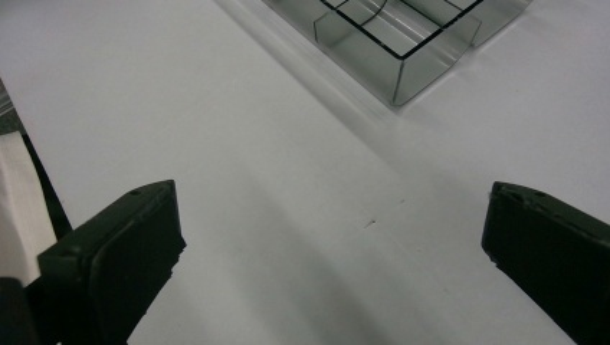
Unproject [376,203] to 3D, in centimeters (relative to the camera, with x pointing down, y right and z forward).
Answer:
(1.6, 3.6, 15.5)

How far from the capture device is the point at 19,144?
19.7 cm

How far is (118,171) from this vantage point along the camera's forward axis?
0.180 metres

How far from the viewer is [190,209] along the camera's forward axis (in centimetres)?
16.6

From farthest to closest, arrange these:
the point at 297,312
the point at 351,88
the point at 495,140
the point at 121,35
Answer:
the point at 121,35 > the point at 351,88 > the point at 495,140 > the point at 297,312

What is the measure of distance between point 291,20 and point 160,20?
99 millimetres

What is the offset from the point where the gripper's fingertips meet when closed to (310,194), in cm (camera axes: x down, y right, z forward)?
(0.5, -0.6, 4.9)

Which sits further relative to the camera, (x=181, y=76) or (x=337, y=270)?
(x=181, y=76)

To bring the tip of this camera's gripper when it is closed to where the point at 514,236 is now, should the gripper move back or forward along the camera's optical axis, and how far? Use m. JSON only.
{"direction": "back", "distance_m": 0.032}

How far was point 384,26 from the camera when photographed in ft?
0.645

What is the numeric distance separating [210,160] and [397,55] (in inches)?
4.36

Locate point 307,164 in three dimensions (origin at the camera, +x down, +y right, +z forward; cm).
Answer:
(-0.4, 0.1, 16.8)

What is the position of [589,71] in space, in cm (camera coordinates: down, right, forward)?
(-5.5, 15.5, 17.0)

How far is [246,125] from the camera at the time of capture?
182 mm

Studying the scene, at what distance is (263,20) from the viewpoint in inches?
8.45

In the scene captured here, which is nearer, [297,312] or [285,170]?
[297,312]

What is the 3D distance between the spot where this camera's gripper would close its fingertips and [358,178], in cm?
5.3

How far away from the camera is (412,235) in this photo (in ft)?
0.483

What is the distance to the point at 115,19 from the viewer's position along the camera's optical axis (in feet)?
0.768

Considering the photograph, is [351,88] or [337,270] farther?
[351,88]

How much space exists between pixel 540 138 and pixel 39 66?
1.058 ft

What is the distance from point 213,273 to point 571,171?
7.09 inches

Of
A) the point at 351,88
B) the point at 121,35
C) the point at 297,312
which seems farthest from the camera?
the point at 121,35

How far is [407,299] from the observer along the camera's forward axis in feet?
0.448

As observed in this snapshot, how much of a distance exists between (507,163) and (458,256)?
5.5cm

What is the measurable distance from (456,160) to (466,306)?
0.069 meters

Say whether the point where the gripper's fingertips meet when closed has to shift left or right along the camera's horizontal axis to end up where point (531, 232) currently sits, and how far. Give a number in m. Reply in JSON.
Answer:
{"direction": "right", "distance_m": 0.046}
